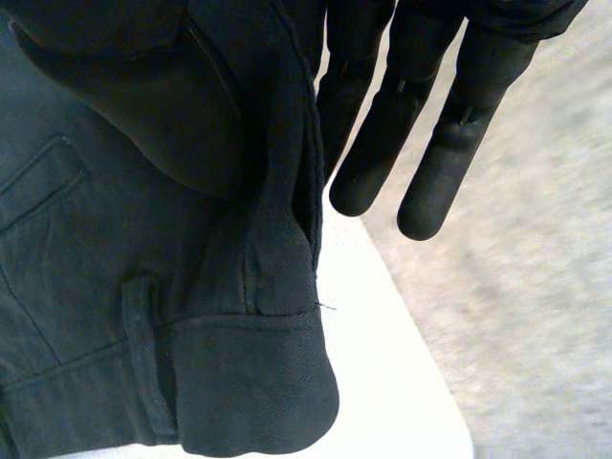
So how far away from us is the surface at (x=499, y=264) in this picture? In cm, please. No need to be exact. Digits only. 64
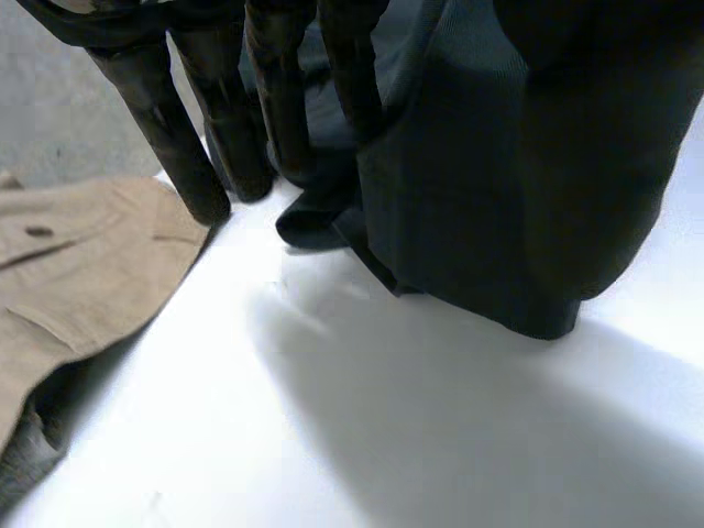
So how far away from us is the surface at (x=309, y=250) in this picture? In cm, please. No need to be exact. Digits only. 27
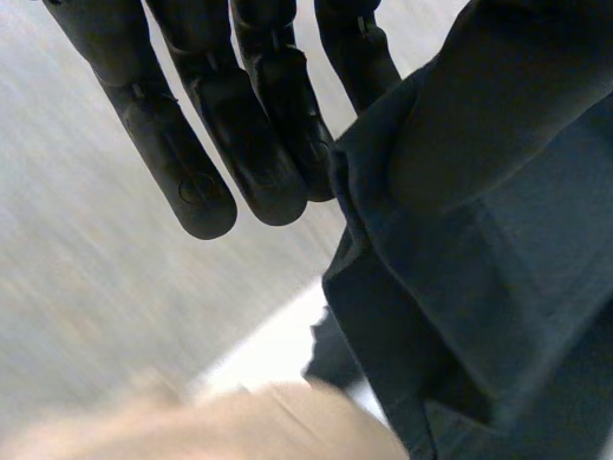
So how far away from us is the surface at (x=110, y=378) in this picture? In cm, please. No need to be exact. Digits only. 57
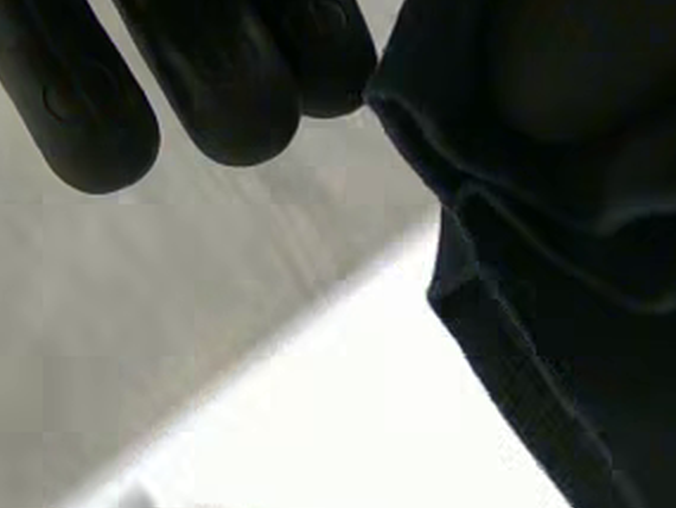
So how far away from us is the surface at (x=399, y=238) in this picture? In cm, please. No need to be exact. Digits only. 83
